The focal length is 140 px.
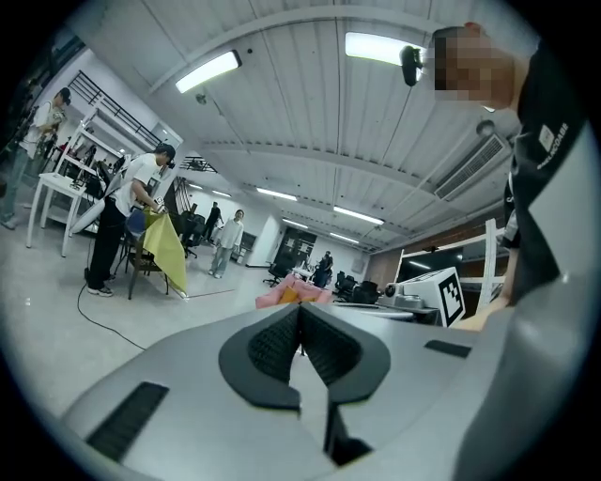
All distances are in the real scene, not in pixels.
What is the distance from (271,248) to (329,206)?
8.500ft

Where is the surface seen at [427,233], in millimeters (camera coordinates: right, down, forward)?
(3007, -41, 2626)

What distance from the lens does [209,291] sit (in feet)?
6.620

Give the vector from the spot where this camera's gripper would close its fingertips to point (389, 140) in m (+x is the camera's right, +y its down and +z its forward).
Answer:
(1.172, -1.284, 1.342)

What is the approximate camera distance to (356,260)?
4.579 m

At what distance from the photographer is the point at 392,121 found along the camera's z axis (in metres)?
1.202

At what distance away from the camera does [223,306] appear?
176.5 centimetres

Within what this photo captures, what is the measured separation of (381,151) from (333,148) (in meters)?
0.723

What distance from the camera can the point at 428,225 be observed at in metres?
2.697

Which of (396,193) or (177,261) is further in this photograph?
(396,193)

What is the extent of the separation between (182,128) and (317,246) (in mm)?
5012

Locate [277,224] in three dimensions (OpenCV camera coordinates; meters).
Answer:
(-0.757, -0.376, 5.137)

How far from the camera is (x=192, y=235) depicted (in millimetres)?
3017

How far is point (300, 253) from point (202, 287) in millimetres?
3310

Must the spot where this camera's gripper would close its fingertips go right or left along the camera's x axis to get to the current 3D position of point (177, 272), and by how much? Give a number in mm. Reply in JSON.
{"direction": "left", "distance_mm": 1374}

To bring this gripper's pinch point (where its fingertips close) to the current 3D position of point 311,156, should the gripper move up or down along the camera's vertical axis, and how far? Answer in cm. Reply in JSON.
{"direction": "up", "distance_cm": 132.6}

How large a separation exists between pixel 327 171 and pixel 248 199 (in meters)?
3.240

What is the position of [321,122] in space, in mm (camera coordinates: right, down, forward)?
(319, -1533, 1621)

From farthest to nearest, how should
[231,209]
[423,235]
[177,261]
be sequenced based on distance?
1. [231,209]
2. [423,235]
3. [177,261]

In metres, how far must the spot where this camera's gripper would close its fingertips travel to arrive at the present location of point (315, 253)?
4.770

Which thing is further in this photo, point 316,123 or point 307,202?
point 307,202

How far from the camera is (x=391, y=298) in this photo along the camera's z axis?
16.5 centimetres

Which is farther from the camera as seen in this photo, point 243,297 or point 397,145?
point 243,297

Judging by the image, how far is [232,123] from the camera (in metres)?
2.041

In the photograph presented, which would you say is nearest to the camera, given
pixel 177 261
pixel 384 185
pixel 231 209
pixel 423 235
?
pixel 177 261

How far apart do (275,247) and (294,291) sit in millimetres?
3644

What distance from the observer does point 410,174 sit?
1.752 metres
